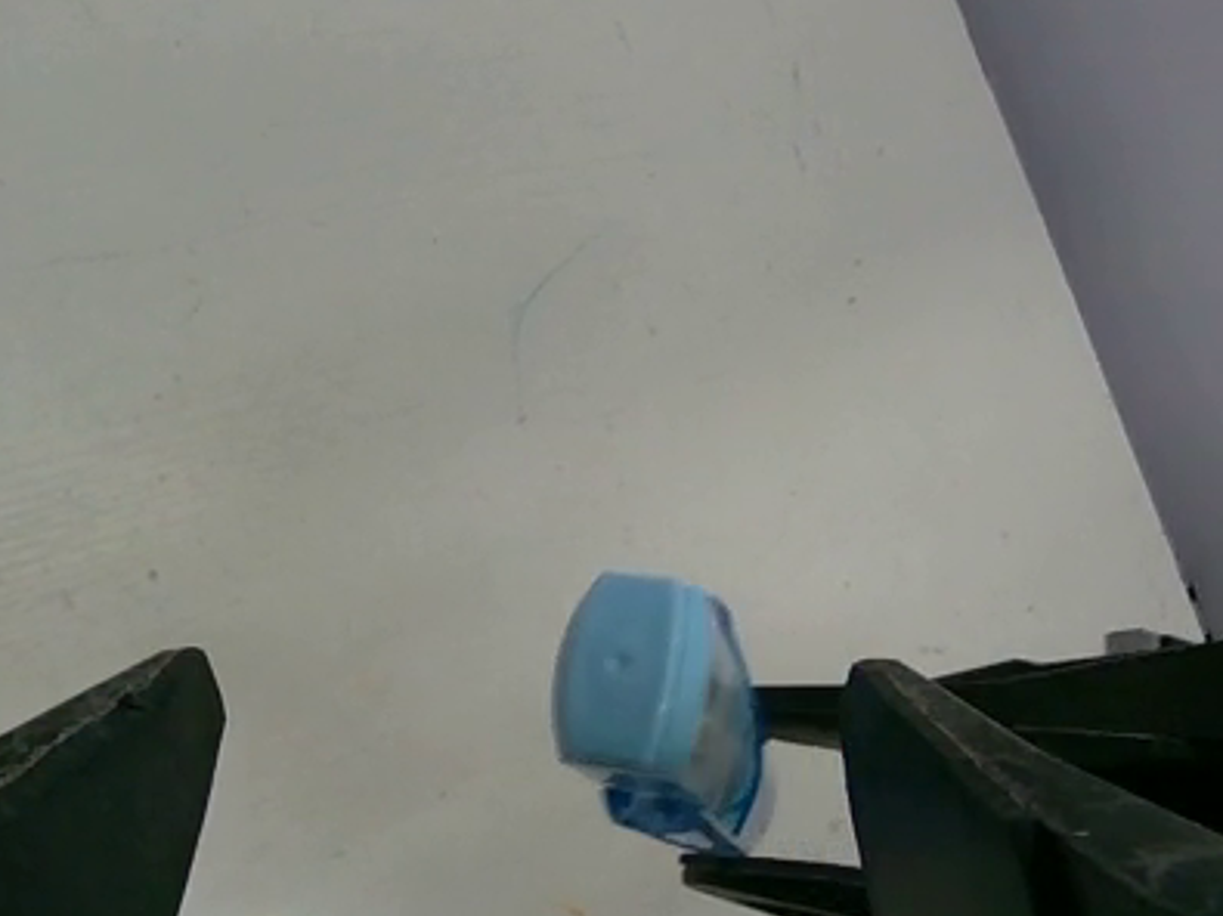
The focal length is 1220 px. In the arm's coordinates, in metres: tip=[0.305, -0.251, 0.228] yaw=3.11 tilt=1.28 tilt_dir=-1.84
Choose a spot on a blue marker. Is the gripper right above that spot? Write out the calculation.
Blue marker: pixel (648, 697)
Where the gripper would land: (47, 811)
Offset right in the image ≈ 0.007 m
Offset up in the image ≈ -0.003 m
Image right, in the arm's axes = (cos(yaw), sin(yaw)) = (cos(3.11), sin(3.11)) = (-1.000, 0.032)
Image up, in the arm's axes = (-sin(yaw), cos(yaw)) = (-0.032, -1.000)
Move = offset right × image right + offset up × image up = 0.007 × (-1.000, 0.032) + (-0.003) × (-0.032, -1.000) = (-0.007, 0.003) m
New position = tip + move = (0.305, -0.251) + (-0.007, 0.003) = (0.298, -0.248) m
Distance to move = √((-0.007)² + 0.003²) = 0.008 m
Lined up (within 0.02 m)? 0.008 < 0.02, so yes
